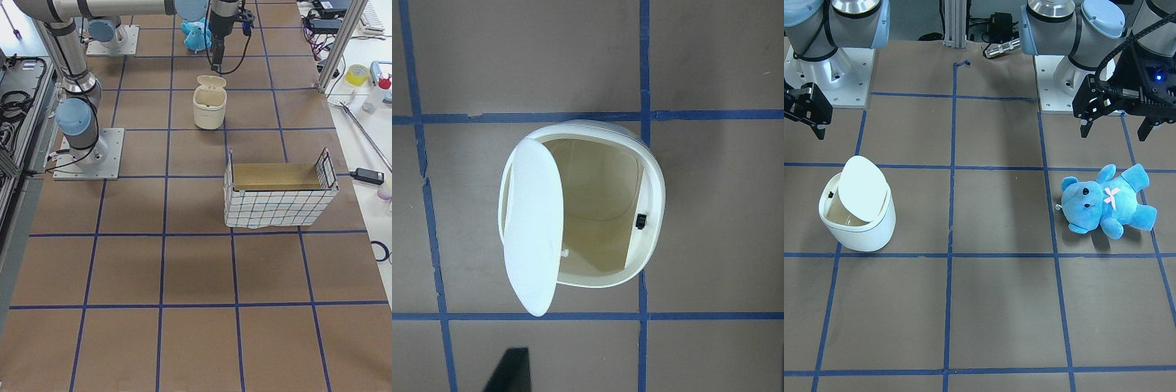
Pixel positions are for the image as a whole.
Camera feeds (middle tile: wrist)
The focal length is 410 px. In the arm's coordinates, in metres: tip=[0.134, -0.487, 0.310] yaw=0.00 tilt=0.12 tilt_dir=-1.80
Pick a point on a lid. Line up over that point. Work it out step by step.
Lid: pixel (534, 231)
Spot straight below the gripper: (644, 230)
Gap right in the image ≈ -0.073 m
Gap up in the image ≈ 0.017 m
Image right, in the arm's axes = (cos(yaw), sin(yaw)) = (cos(0.00), sin(0.00)) = (1.000, 0.000)
Image up, in the arm's axes = (-sin(yaw), cos(yaw)) = (0.000, 1.000)
Move = gap right * image right + gap up * image up = -0.073 * (1.000, 0.000) + 0.017 * (0.000, 1.000) = (-0.073, 0.017) m
New position = tip + move = (0.134, -0.487) + (-0.073, 0.017) = (0.061, -0.470) m
Length of the move = sqrt((-0.073)^2 + 0.017^2) = 0.075 m
Lined up already (within 0.02 m)? 0.075 >= 0.02, so no
